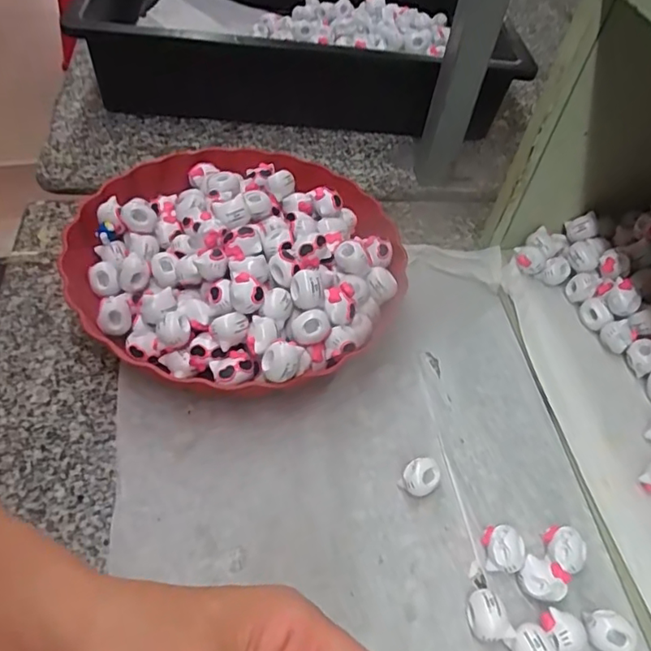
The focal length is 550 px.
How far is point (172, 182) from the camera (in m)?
0.39
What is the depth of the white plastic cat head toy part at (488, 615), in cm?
30.1
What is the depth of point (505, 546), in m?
0.32
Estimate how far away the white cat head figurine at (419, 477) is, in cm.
34.9
